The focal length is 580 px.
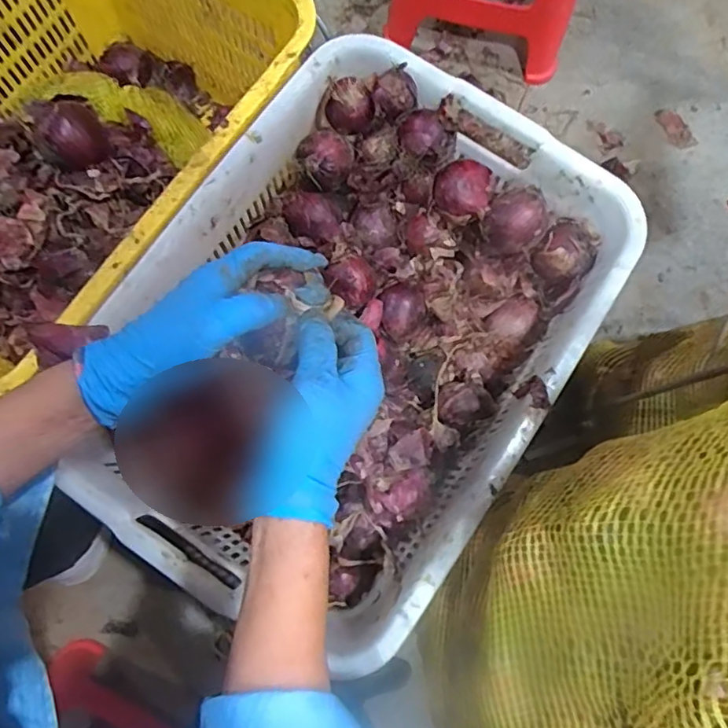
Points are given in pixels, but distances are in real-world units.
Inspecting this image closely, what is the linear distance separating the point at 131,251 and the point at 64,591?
1.687ft

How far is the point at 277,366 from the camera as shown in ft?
1.384

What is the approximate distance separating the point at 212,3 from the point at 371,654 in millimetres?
841

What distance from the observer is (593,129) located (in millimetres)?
1017

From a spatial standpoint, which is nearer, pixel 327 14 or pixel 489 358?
pixel 489 358

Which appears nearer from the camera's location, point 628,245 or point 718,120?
point 628,245

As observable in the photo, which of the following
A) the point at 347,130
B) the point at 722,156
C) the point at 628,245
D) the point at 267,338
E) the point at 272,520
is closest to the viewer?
the point at 272,520

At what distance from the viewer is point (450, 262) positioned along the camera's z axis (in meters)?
0.768

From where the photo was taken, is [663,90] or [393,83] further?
[663,90]

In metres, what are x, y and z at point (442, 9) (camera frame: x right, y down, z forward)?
(0.129, -0.585, 0.962)

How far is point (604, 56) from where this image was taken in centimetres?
104.4

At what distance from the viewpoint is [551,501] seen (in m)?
0.461

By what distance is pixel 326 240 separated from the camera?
0.763 meters

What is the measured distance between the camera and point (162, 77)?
0.958 meters

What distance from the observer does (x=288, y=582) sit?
0.333m

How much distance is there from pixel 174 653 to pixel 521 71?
110.1cm

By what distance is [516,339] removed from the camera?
733mm

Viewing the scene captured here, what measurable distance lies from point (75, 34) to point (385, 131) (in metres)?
0.519

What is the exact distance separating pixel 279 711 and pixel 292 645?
32 mm

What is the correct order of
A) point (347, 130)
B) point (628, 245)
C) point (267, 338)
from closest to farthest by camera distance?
point (267, 338)
point (628, 245)
point (347, 130)

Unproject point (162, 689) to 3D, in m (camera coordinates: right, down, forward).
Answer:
(-0.272, 0.440, 0.787)

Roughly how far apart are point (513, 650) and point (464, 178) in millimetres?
507

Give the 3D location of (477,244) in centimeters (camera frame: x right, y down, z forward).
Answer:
(14.3, -15.1, 73.4)
